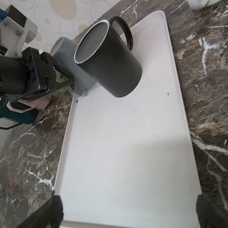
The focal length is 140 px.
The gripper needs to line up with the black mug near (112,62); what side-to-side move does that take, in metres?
Left by 0.026 m.

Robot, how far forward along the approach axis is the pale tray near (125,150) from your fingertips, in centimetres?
12.0 cm.

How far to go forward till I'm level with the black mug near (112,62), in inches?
6.8 in.

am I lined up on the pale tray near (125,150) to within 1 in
No.

